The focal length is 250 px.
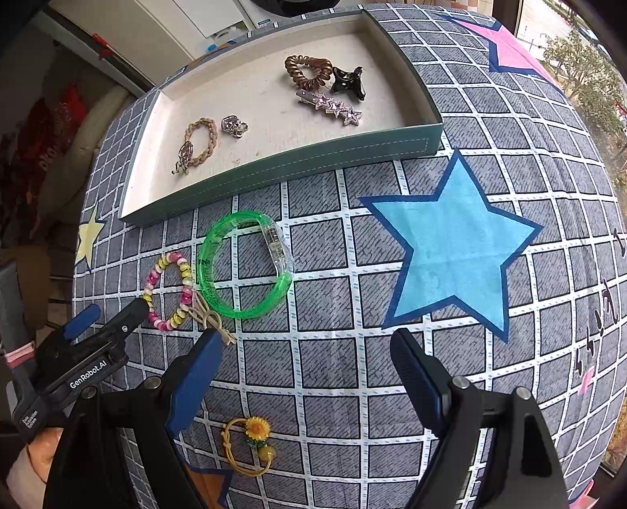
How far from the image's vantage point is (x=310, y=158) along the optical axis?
15.5 centimetres

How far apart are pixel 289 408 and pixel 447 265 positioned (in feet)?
0.466

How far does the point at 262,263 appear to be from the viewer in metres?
0.175

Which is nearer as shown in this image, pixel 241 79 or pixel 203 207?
pixel 203 207

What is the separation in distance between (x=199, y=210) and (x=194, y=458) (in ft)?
0.791

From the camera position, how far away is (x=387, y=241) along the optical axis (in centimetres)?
15.5

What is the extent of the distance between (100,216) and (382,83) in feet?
1.338

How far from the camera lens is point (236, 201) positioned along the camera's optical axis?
0.635 ft

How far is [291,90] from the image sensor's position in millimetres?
201

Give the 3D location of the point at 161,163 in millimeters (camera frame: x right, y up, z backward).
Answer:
(-176, 110, -237)

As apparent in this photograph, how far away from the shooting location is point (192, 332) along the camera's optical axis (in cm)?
18.1

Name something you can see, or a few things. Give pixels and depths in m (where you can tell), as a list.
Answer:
- star-studded silver barrette (332, 106): 0.174 m
- small silver charm (233, 125): 0.202 m
- clear clasp (277, 250)
- sunflower charm (252, 446): 0.137 m
- brown spiral hair tie (307, 72)

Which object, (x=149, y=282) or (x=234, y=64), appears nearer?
(x=149, y=282)

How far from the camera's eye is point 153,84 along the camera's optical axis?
727 millimetres

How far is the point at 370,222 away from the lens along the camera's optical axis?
0.527 ft

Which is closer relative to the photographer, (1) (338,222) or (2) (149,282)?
(1) (338,222)

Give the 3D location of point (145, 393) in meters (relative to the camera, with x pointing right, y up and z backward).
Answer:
(-0.056, -0.046, -0.059)

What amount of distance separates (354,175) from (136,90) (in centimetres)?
135.1
